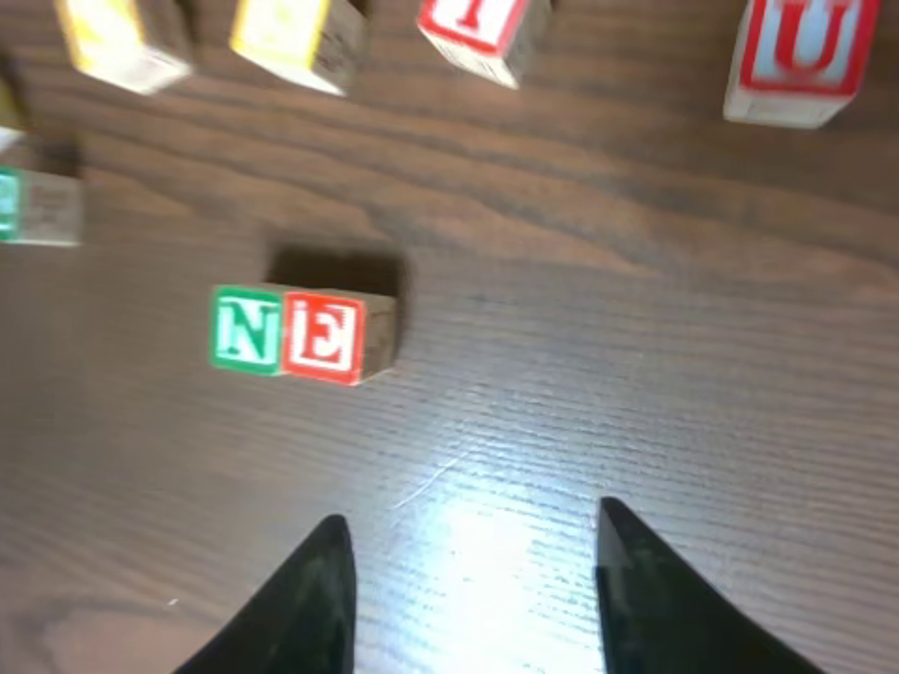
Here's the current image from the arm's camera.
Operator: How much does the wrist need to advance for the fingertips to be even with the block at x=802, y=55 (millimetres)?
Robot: 107
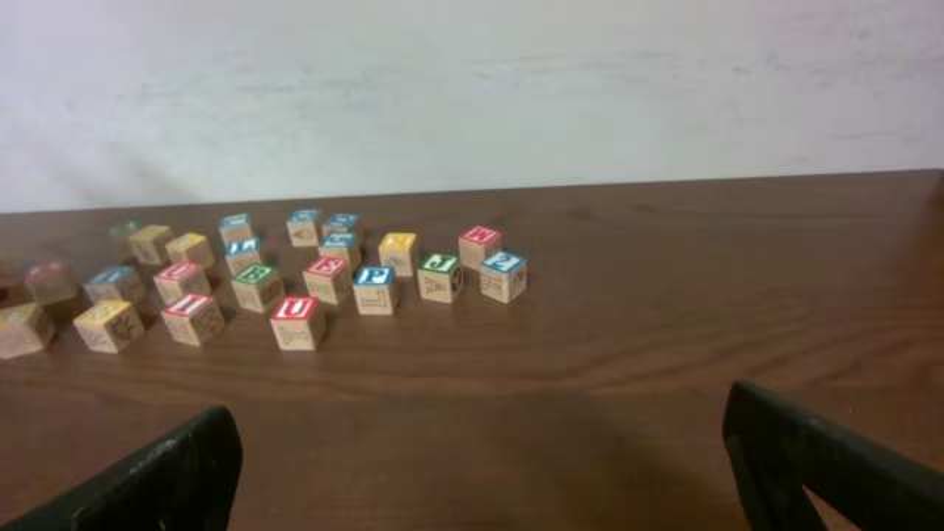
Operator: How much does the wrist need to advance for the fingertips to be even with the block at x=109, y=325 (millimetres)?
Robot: 247
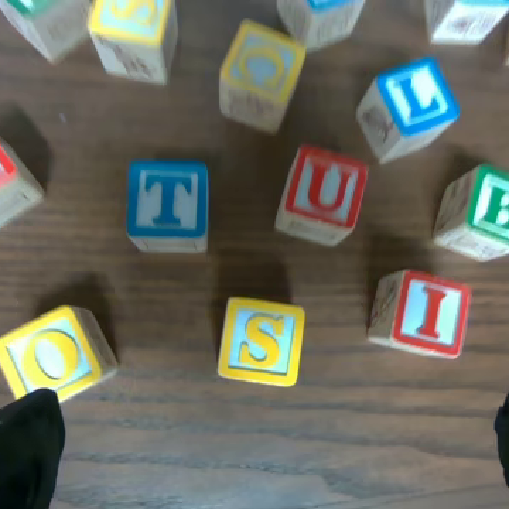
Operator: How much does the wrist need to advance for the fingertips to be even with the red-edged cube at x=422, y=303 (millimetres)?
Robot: 87
